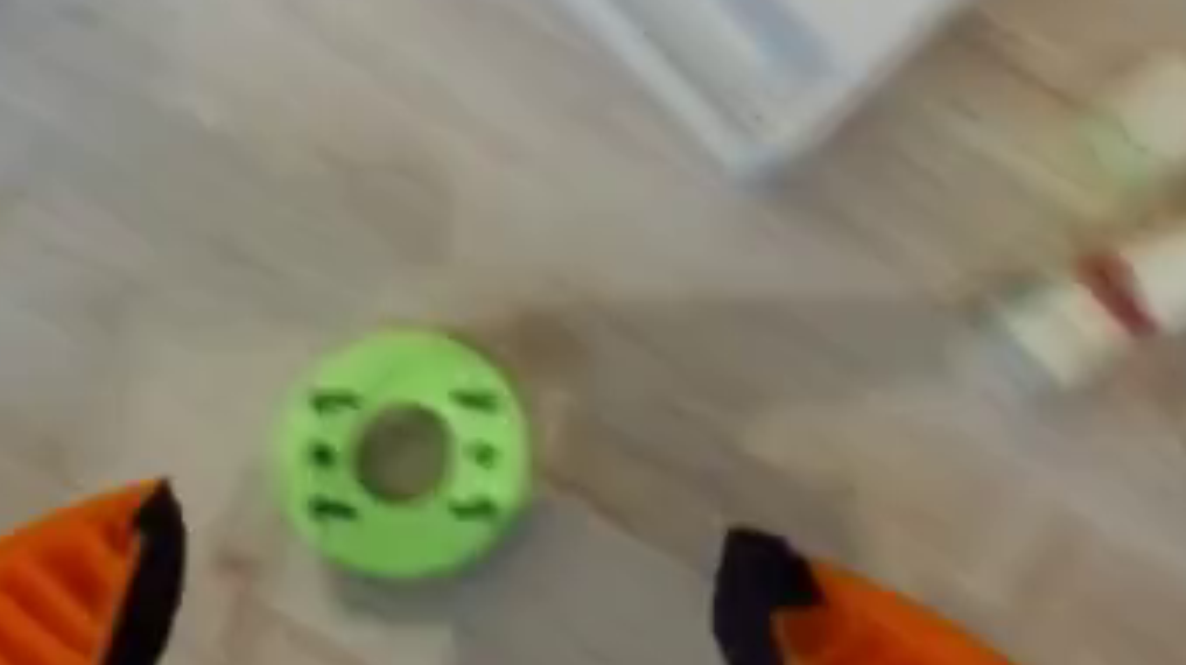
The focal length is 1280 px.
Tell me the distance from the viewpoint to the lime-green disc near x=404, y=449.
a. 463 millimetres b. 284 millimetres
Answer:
a
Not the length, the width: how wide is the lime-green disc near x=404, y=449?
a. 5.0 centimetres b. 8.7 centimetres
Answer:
b
